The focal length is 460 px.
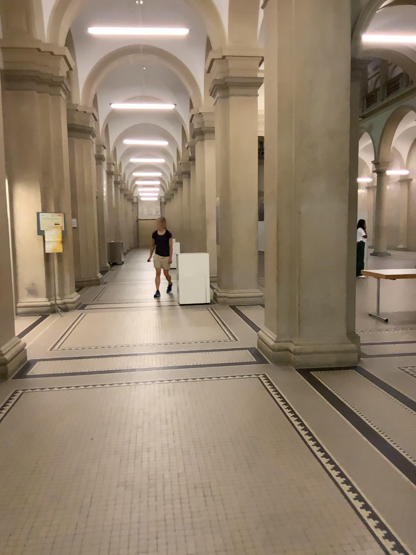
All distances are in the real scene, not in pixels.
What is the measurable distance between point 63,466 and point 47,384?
1.65 metres

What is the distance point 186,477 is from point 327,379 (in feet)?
6.96

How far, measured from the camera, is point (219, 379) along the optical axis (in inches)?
176

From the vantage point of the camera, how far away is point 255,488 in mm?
2602

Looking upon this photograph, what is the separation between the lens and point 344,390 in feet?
13.5

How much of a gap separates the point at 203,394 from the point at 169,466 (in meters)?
1.24

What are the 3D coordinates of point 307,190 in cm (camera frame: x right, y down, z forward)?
(103, -88, 480)

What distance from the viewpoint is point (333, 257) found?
4867 mm

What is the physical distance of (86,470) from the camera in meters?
2.81

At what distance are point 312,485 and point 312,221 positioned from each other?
9.33 ft

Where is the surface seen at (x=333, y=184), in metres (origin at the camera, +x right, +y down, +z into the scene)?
(1.30, -0.95, 4.81)

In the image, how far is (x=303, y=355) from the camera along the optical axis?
4.82m

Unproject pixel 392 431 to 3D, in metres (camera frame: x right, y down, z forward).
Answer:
(1.30, 1.10, 3.28)

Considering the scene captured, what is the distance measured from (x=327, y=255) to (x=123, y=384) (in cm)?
244

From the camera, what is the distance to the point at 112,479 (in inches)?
107

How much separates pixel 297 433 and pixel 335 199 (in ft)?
8.40

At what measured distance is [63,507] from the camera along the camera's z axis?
2453 mm

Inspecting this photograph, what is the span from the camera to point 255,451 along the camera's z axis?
3033 millimetres
